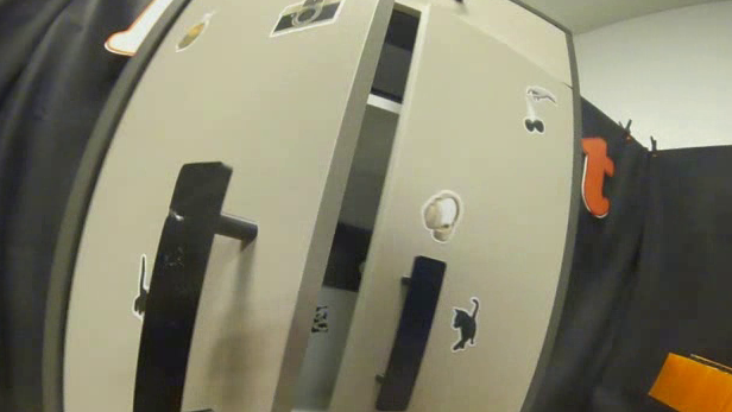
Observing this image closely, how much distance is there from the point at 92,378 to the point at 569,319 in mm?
858

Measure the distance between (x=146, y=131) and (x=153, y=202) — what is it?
0.250ft

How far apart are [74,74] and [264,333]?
76.0cm

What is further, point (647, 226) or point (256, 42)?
point (647, 226)

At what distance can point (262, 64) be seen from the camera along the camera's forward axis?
20.1 cm

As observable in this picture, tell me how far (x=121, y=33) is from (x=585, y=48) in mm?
1983

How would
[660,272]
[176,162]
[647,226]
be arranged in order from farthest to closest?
[647,226] → [660,272] → [176,162]

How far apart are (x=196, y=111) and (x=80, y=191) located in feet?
0.440

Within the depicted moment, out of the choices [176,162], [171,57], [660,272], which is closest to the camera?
[176,162]

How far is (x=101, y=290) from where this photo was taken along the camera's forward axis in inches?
7.97

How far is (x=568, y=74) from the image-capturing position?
0.467m

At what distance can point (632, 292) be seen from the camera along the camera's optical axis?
809 millimetres

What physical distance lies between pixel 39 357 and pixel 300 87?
706 millimetres

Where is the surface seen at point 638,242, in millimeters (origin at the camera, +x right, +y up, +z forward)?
(750, -74, 846)

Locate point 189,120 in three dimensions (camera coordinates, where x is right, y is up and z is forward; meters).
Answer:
(-0.106, 0.064, 0.213)

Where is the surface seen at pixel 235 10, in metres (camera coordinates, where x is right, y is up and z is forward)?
(-0.095, 0.181, 0.251)

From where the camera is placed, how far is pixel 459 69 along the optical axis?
325 mm

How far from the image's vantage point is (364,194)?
626mm

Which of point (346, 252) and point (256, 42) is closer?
point (256, 42)

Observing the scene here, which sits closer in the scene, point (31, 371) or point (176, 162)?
point (176, 162)

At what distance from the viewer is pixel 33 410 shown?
40.6cm

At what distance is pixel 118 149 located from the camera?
252 millimetres

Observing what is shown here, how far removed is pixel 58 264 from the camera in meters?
0.224
